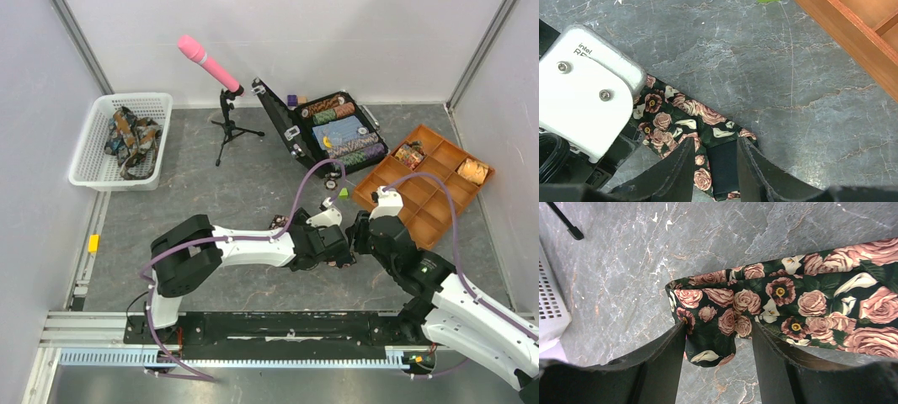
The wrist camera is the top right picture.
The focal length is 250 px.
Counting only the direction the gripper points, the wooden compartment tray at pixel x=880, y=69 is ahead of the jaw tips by 8 cm.
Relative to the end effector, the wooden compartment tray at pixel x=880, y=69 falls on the right.
